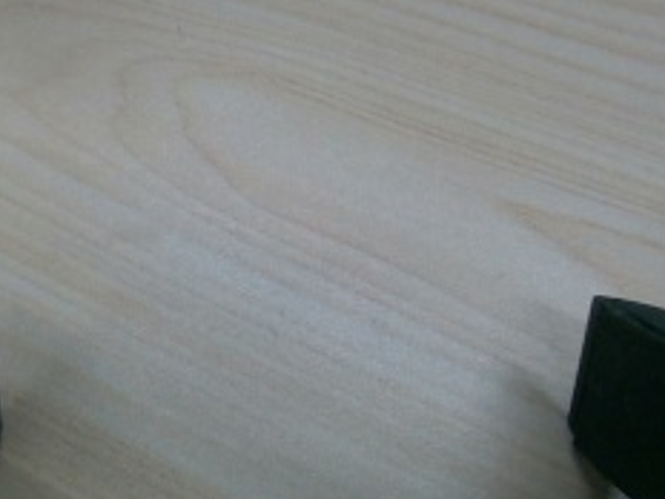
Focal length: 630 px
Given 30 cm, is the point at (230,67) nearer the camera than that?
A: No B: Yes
B: Yes
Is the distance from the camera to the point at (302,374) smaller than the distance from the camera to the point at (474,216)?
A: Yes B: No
A: Yes
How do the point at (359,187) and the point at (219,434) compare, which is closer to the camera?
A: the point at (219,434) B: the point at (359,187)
A: the point at (219,434)
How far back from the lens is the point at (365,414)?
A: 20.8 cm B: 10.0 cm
B: 10.0 cm
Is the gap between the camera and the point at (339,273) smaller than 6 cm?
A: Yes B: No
B: No
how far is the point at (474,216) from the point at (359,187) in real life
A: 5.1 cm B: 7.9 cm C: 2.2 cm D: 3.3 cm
C: 2.2 cm
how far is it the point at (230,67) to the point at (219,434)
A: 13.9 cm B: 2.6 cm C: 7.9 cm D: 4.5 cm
C: 7.9 cm
